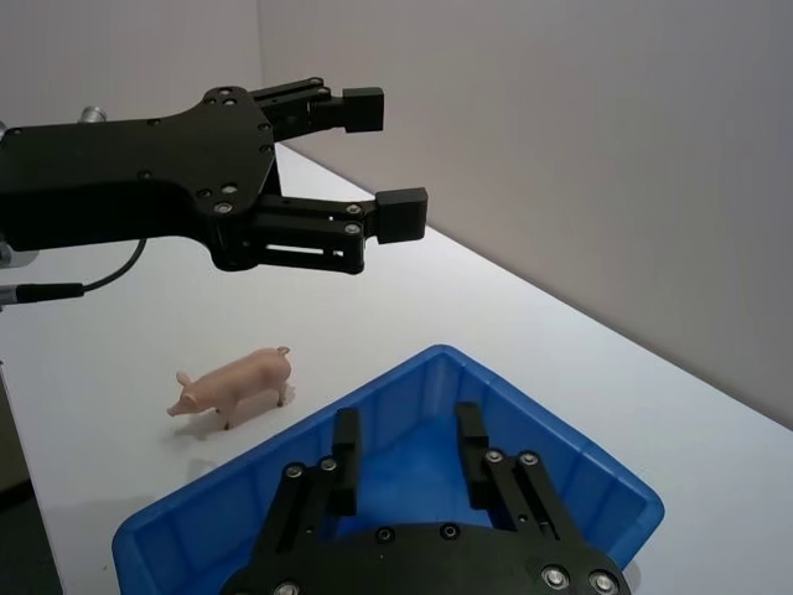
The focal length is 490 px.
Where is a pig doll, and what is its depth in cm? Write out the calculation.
Pixel: (237, 383)
Opposite edges: (167, 411), (291, 375)
Span in pixels = √((291 - 167)² + (411 - 375)²) = 129 px
Real span ≈ 9.1 cm
Distance from the camera = focal length · real span / span in pixels = 490 · 9.1 / 129 = 34.6 cm
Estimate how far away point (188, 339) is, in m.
0.455
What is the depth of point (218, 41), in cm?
79.9
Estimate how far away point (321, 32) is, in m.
0.714
